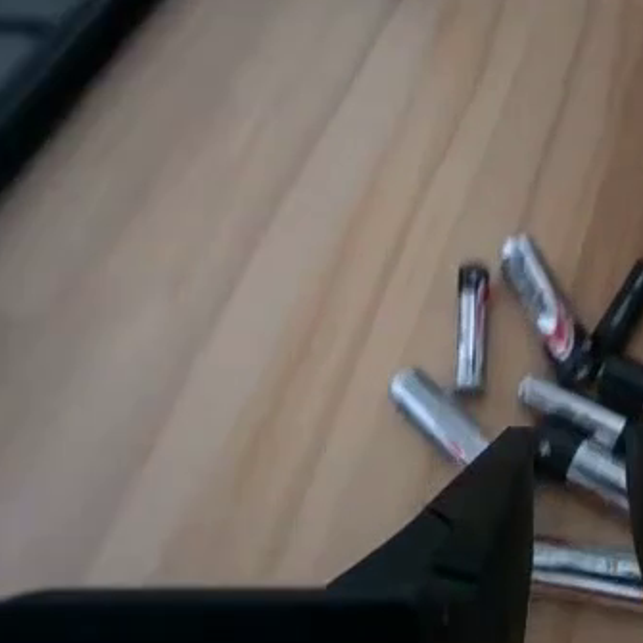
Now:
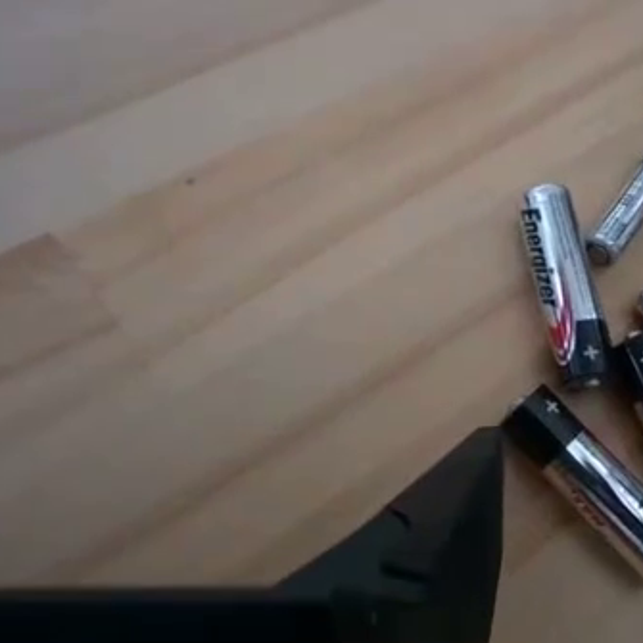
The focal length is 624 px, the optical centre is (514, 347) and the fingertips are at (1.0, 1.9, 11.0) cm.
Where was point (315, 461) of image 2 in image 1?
out of view
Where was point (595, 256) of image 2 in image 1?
[467, 395]
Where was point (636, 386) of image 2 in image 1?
[556, 472]
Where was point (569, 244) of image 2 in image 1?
[439, 408]
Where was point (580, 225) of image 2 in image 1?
[441, 384]
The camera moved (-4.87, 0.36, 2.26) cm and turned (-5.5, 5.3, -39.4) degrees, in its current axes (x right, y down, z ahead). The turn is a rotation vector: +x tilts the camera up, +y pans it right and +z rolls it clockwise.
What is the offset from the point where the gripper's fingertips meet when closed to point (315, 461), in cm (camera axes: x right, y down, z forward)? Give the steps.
Match in image 1: out of view, so can't triangulate
Depth ≈ 12.8 cm
Right of the camera = (x - centre x) * depth / focal length = (315 - 514) * 12.8 / 624 = -4.1 cm
Down from the camera = (y - centre y) * depth / focal length = (461 - 347) * 12.8 / 624 = 2.3 cm
Offset = (right, down, depth) - fingertips = (-4.1, 2.3, 12.8) - (1.0, 1.9, 11.0) = (-5.1, 0.4, 1.8) cm
Between the fingers? no
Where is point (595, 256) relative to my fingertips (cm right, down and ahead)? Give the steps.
Match in image 1: (467, 395)
Lens distortion: small
With the camera's turn undone = (467, 395) rotated by (5.5, -5.3, 39.4) degrees = (413, 279)
Disparity in x = 413 - 595 = -182 px
Pixels from centre = 413 - 514 = -101 px
Depth = (focal length * move right - pixels from centre * move ahead) / disparity = (624 * (-4.87) - (-101) * 2.26) / (-182) = (-3038.88 - (-228.26)) / (-182) = -2810.62 / (-182) = 15.4 cm
Right of the camera = (x - centre x) * depth / focal length = (595 - 514) * 15.4 / 624 = 2.0 cm
Down from the camera = (y - centre y) * depth / focal length = (256 - 347) * 15.4 / 624 = -2.2 cm
Offset = (right, down, depth) - fingertips = (2.0, -2.2, 15.4) - (1.0, 1.9, 11.0) = (1.0, -4.1, 4.4) cm
Between the fingers? no
